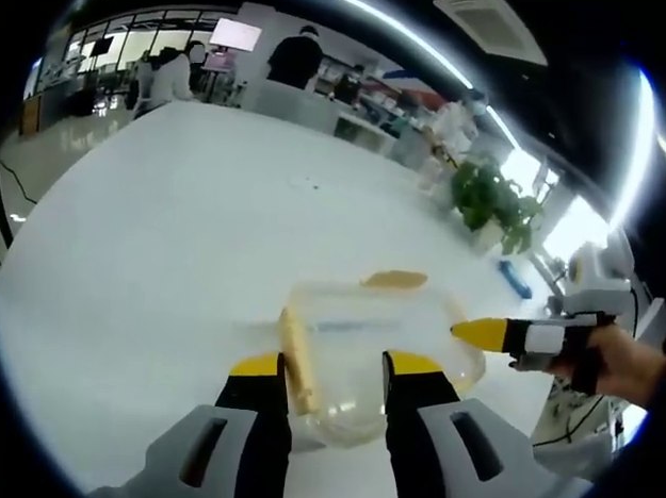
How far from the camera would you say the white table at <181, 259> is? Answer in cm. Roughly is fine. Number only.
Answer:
19
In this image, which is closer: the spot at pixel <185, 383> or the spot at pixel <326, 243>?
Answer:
spot at pixel <185, 383>
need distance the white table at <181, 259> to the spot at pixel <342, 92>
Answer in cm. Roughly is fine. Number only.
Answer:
393
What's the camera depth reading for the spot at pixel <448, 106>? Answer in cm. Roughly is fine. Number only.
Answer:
122
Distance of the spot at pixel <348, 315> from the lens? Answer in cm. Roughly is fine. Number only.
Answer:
23
